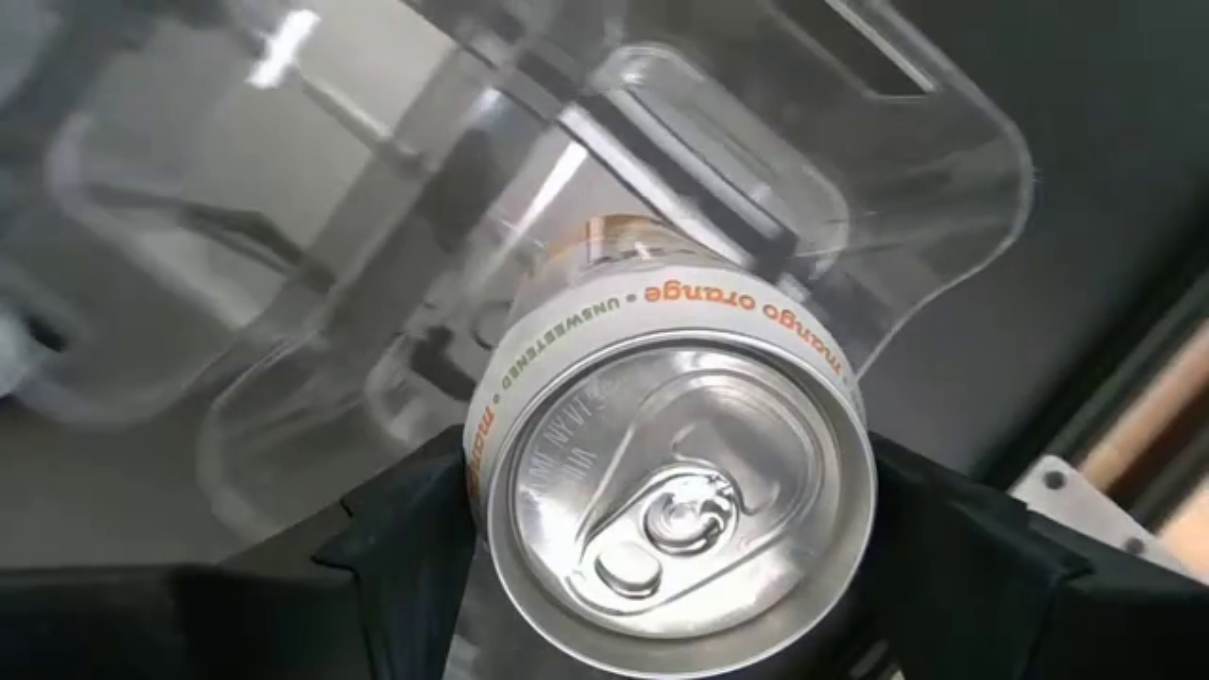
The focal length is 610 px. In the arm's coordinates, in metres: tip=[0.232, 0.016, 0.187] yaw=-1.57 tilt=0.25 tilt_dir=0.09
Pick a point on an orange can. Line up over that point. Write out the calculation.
Orange can: pixel (665, 463)
Spot straight below the gripper: (665, 445)
Offset right in the image ~ -0.001 m
Offset up in the image ~ 0.004 m
Image right, in the arm's axes = (cos(yaw), sin(yaw)) = (cos(-1.57), sin(-1.57)) = (0.001, -1.000)
Image up, in the arm's axes = (-sin(yaw), cos(yaw)) = (1.000, 0.001)
Move = offset right * image right + offset up * image up = -0.001 * (0.001, -1.000) + 0.004 * (1.000, 0.001) = (0.004, 0.001) m
Target = tip + move = (0.232, 0.016) + (0.004, 0.001) = (0.236, 0.017) m
Distance to move = sqrt(0.004**2 + 0.001**2) = 0.004 m
Lined up before moving (within 0.02 m)? 0.004 < 0.02, so yes
